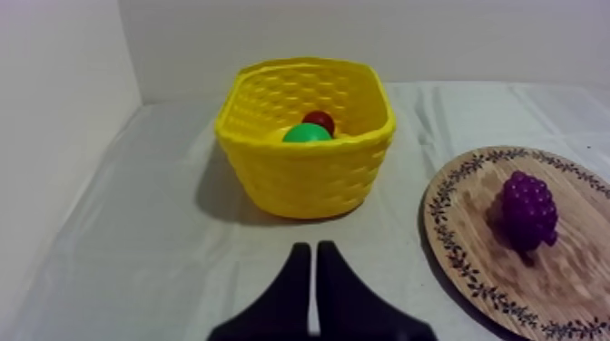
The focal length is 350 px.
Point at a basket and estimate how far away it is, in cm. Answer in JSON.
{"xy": [304, 172], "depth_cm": 35.4}
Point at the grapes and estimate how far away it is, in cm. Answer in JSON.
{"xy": [529, 210], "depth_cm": 30.0}
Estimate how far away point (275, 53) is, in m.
0.665
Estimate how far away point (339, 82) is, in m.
0.509
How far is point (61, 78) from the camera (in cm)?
43.6
